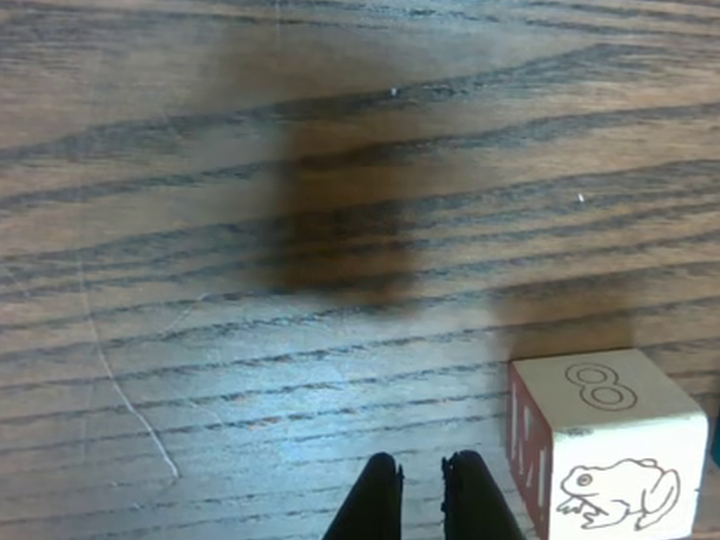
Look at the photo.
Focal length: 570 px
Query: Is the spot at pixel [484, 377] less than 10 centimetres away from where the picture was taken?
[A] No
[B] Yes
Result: A
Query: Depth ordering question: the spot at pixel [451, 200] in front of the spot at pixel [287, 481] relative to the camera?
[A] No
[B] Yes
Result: B
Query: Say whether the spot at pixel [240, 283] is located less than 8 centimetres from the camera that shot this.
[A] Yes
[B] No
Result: B
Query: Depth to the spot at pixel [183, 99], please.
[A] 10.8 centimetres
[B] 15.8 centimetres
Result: A
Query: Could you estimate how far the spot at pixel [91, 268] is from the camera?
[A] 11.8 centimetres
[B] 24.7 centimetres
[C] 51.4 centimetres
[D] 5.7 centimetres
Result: A
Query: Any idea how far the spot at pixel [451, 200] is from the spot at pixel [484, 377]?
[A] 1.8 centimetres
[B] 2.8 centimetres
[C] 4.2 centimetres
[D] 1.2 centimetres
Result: C
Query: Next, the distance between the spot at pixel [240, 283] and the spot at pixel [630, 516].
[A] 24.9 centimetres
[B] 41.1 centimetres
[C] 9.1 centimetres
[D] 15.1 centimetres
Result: C
